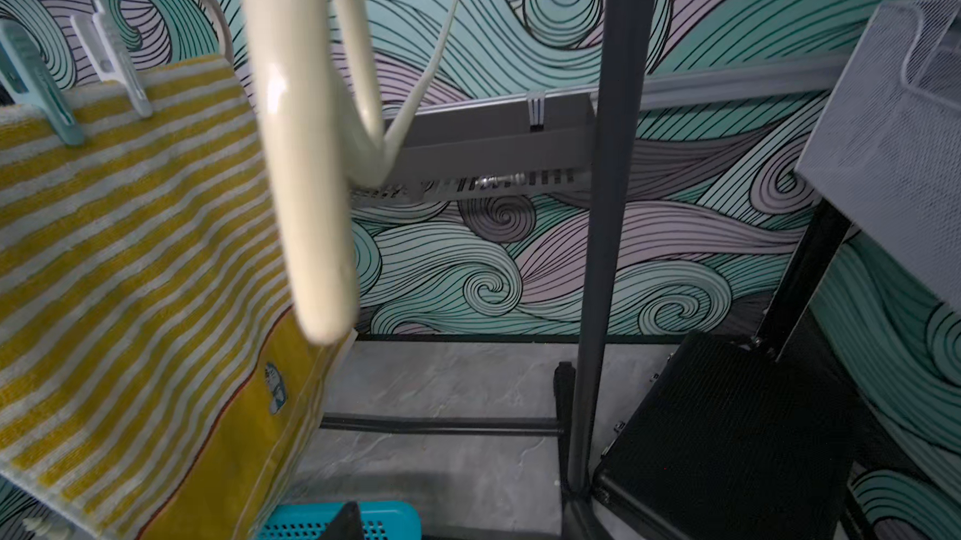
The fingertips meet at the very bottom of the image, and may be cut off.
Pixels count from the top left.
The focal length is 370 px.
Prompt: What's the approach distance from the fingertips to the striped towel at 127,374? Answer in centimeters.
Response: 13.5 centimeters.

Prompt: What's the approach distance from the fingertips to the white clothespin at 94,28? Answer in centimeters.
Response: 23.4 centimeters.

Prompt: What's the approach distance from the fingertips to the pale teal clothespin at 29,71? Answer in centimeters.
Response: 17.1 centimeters.

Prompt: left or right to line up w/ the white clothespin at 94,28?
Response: Left.

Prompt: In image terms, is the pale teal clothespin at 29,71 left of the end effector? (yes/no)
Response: Yes.

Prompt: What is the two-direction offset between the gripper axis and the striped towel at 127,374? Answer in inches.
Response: Left: 8.6 inches, then down: 2.1 inches.

